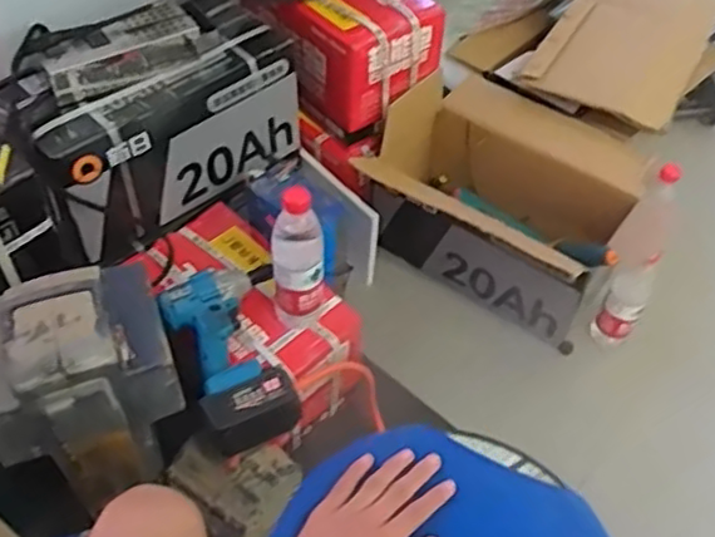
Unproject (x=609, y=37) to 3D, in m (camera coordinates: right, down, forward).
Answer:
(0.454, -0.417, 1.370)

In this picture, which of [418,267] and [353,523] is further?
[418,267]

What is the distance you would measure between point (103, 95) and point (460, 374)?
2.216ft

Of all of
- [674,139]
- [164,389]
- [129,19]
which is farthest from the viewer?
[674,139]

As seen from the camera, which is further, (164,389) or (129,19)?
(129,19)

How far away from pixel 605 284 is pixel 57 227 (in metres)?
0.850

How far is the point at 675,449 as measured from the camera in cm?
122.6

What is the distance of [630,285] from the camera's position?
46.62 inches

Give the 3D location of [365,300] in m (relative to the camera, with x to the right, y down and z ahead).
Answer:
(0.014, 0.055, 1.298)

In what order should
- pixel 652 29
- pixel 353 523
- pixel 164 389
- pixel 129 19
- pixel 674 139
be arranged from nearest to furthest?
pixel 353 523, pixel 164 389, pixel 129 19, pixel 652 29, pixel 674 139

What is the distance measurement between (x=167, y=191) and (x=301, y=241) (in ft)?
0.839

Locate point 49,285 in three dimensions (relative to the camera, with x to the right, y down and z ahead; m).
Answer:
(-0.339, 0.019, 0.836)

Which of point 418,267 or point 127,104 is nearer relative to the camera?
point 127,104

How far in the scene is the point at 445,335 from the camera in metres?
1.258

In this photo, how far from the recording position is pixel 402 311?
4.239 ft

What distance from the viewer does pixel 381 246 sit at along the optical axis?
1.351 metres

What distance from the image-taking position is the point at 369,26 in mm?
1144

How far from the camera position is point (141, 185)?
3.486 feet

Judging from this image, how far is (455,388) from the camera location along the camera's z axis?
1.212m

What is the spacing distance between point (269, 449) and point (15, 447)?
0.314m

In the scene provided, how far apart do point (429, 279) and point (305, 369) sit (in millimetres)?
403

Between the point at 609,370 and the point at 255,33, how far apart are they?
780 mm

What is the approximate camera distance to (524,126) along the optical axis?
4.322ft
